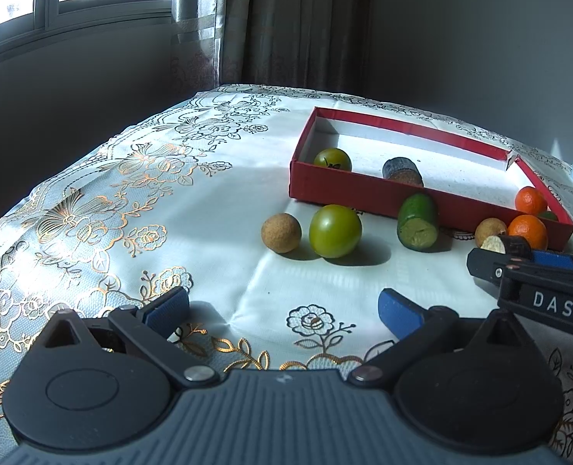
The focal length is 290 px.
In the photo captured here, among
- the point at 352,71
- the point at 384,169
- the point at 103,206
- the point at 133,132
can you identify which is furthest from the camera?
the point at 352,71

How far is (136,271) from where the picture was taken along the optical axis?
0.16 metres

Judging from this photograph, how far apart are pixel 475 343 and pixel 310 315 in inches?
3.66

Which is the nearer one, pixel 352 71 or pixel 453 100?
pixel 453 100

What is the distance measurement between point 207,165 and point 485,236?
0.862 ft

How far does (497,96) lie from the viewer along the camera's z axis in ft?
2.80

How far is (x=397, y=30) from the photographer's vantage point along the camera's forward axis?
0.97 meters

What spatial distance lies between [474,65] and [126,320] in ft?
4.42

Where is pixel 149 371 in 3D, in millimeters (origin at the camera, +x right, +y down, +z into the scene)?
(-34, 35, 59)

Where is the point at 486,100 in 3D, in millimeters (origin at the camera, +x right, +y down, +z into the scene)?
(843, -545, 894)

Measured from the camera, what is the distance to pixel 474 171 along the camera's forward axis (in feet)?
1.05

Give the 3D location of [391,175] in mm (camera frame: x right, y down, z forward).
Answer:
(88, -48, 229)

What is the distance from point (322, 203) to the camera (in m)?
0.23

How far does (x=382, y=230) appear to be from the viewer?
21.2 centimetres

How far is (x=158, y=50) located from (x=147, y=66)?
56 millimetres

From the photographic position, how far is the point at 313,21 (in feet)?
2.47

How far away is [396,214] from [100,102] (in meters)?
0.74

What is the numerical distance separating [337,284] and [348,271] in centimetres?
1.5

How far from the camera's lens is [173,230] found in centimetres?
19.5

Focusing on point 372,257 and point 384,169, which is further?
point 384,169

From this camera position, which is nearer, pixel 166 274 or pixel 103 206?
pixel 166 274

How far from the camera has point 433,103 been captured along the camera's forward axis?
1.05 m

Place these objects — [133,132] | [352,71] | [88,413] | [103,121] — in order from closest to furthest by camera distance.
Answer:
[88,413] → [133,132] → [103,121] → [352,71]
